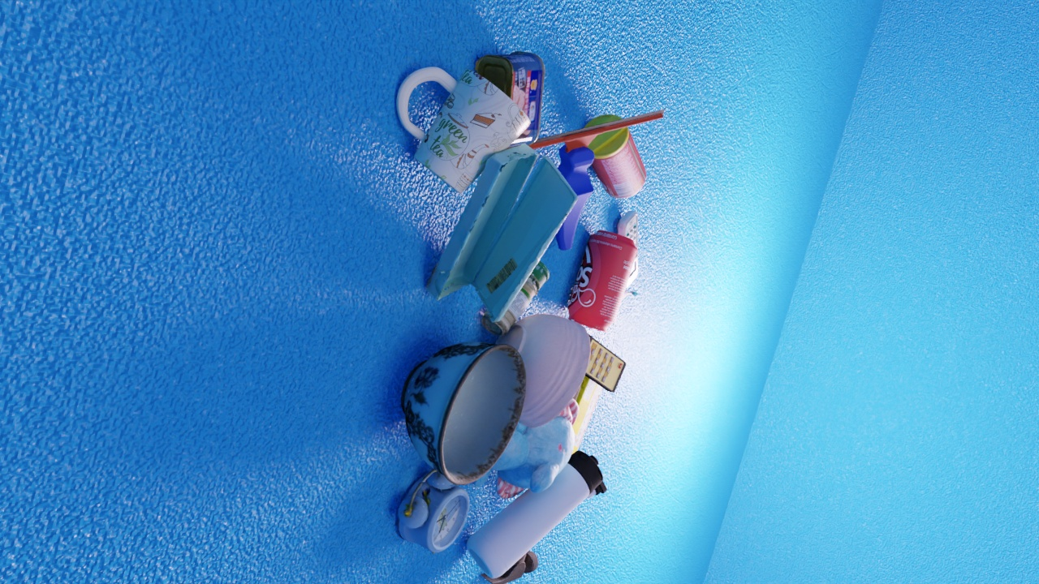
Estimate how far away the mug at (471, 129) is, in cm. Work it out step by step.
Endpoints: (408, 75), (503, 150)
True span ≈ 11.6 cm
Span in pixels = √((503 - 408)² + (150 - 75)²) = 121 px
Focal length ≈ 740 px
Distance from the camera = focal length × true span / span in pixels = 740 × 11.6 / 121 = 70.9 cm
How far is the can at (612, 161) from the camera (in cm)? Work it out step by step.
Endpoints: (598, 116), (631, 196)
True span ≈ 12.2 cm
Span in pixels = √((631 - 598)² + (196 - 116)²) = 87 px
Distance from the camera = focal length × true span / span in pixels = 740 × 12.2 / 87 = 103.8 cm
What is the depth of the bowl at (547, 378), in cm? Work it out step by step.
Endpoints: (538, 314), (538, 426)
True span ≈ 14.1 cm
Span in pixels = 426 - 314 = 112 px
Distance from the camera = focal length × true span / span in pixels = 740 × 14.1 / 112 = 93.2 cm
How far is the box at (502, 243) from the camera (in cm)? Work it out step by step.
Endpoints: (520, 145), (444, 297)
True span ≈ 17.6 cm
Span in pixels = √((520 - 444)² + (297 - 145)²) = 170 px
Distance from the camera = focal length × true span / span in pixels = 740 × 17.6 / 170 = 76.6 cm
